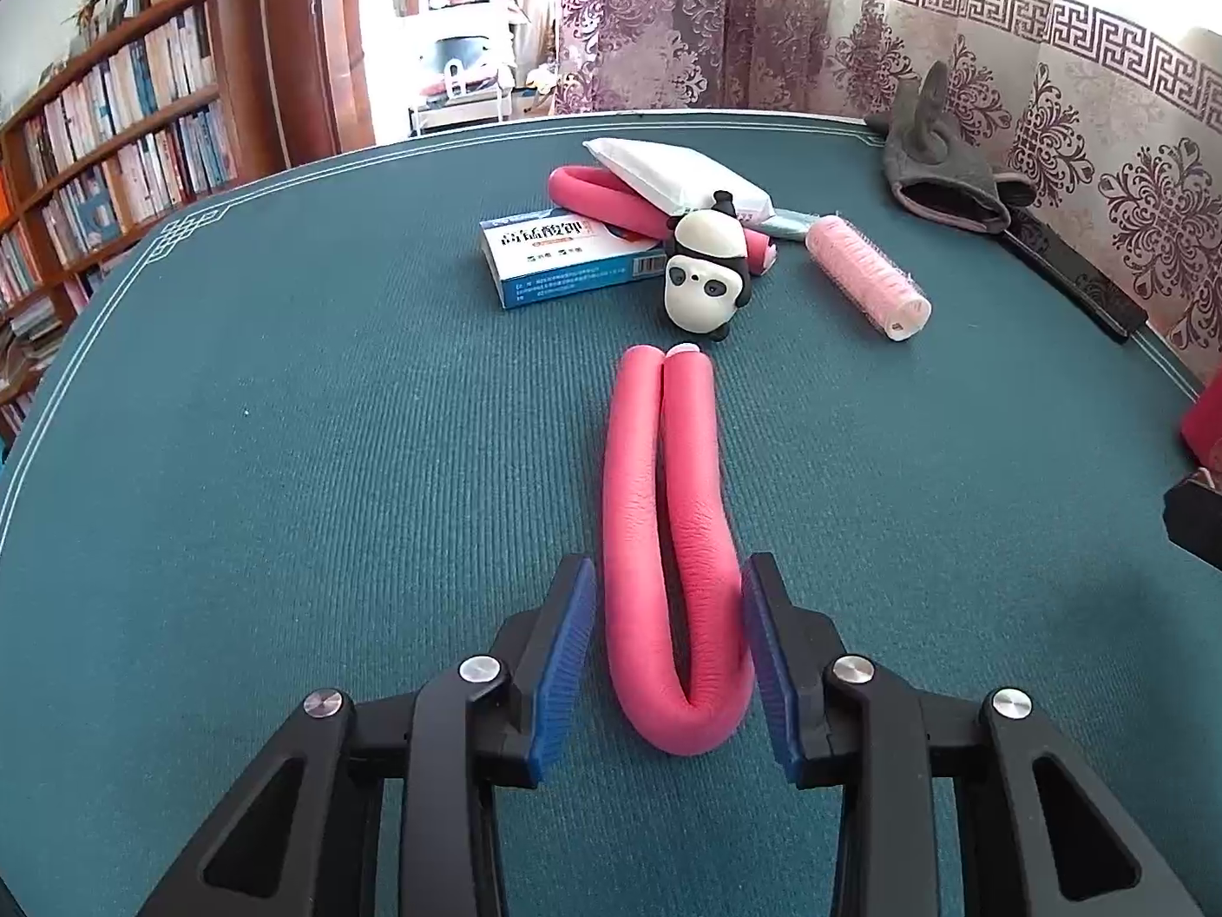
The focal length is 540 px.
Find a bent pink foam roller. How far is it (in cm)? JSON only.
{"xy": [661, 393], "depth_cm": 16.4}
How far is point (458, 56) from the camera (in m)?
2.172
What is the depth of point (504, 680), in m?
0.075
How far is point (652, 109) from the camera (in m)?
0.426
